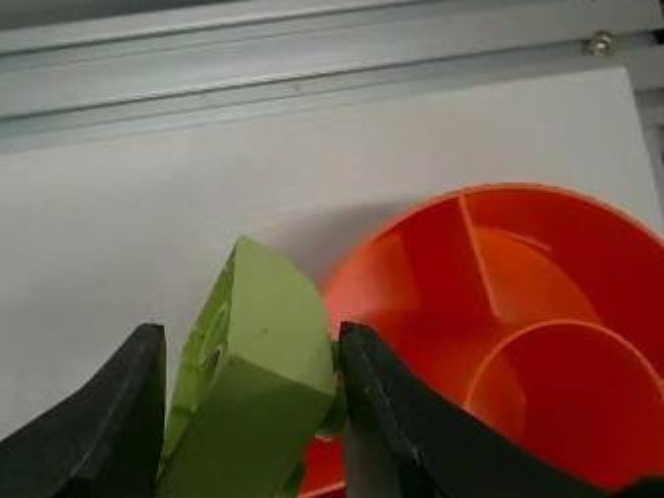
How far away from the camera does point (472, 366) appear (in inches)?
8.74

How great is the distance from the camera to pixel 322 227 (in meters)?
0.334

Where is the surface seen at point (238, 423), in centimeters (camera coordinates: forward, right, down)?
(12.6, -1.5, 2.8)

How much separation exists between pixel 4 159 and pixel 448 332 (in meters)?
0.192

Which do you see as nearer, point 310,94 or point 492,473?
point 492,473

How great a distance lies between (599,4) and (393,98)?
0.127 metres

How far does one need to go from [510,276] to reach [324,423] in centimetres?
18.8

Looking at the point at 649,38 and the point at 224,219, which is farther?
the point at 649,38

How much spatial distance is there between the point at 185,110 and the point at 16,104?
7.5 centimetres

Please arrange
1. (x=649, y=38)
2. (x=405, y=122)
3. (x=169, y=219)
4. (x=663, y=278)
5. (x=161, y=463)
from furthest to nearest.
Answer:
(x=649, y=38) → (x=405, y=122) → (x=169, y=219) → (x=663, y=278) → (x=161, y=463)

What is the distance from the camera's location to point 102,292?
31.3cm

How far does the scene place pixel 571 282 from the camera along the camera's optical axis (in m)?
0.314

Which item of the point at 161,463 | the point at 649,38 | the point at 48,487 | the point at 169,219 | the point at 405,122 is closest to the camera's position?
the point at 48,487

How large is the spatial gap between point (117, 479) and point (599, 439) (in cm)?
20.6

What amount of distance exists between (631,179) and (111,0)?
253 mm

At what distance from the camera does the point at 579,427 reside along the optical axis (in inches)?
10.74

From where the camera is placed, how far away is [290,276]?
15.3 cm

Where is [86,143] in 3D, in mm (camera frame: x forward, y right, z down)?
(319, -103, -44)

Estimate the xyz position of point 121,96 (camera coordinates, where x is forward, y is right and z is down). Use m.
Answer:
(0.344, -0.095, -0.069)

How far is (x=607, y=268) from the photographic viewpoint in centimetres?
28.8

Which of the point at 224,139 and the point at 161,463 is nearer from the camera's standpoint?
the point at 161,463

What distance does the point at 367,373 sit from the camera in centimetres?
11.3

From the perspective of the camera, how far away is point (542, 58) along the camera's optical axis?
1.276 feet
